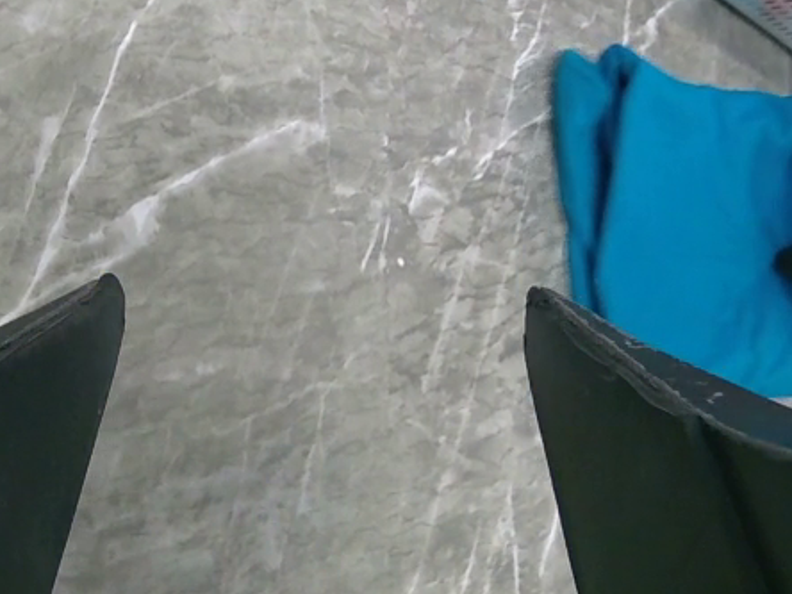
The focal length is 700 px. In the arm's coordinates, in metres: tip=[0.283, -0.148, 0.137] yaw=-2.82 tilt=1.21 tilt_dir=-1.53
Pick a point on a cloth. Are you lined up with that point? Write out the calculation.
Cloth: at (685, 181)
Where the gripper would land if lowered vertically: (127, 329)
Gap right in the picture ≈ 0.310 m
Gap up in the picture ≈ 0.100 m
Picture right, in the arm's axes = (cos(yaw), sin(yaw)) = (cos(-2.82), sin(-2.82)) = (-0.949, -0.316)
Picture up, in the arm's axes = (-sin(yaw), cos(yaw)) = (0.316, -0.949)
Move = gap right × picture right + gap up × picture up = 0.310 × (-0.949, -0.316) + 0.100 × (0.316, -0.949) = (-0.263, -0.193) m
Goal = tip + move = (0.283, -0.148) + (-0.263, -0.193) = (0.020, -0.341) m
Distance to move = √((-0.263)² + (-0.193)²) = 0.326 m
Lined up (within 0.02 m)? 0.326 ≥ 0.02, so no
